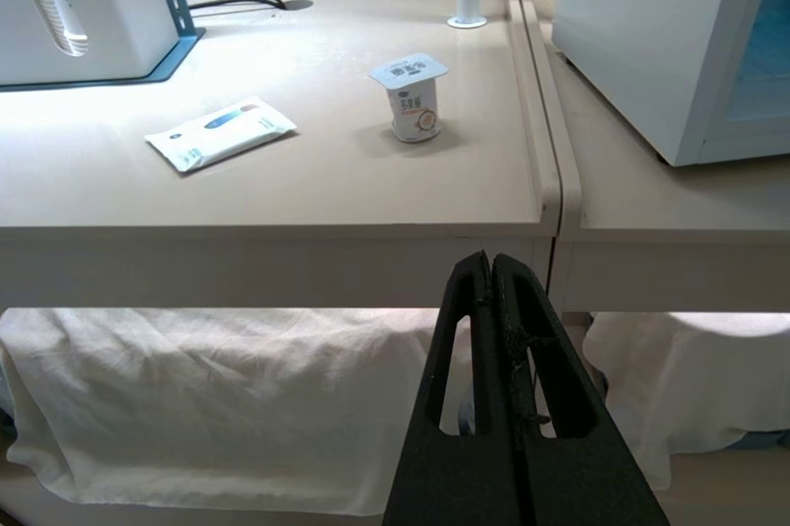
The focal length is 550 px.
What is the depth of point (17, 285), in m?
0.496
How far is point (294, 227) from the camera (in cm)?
43.9
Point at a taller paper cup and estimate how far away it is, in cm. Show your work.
Location: (408, 75)
Edges: (402, 57), (435, 135)
Span in pixels = √((435 - 402)² + (135 - 57)²) = 85 px
Actual span ≈ 7.8 cm
Distance from the camera = focal length · actual span / span in pixels = 550 · 7.8 / 85 = 50.5 cm
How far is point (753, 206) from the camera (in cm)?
44.1
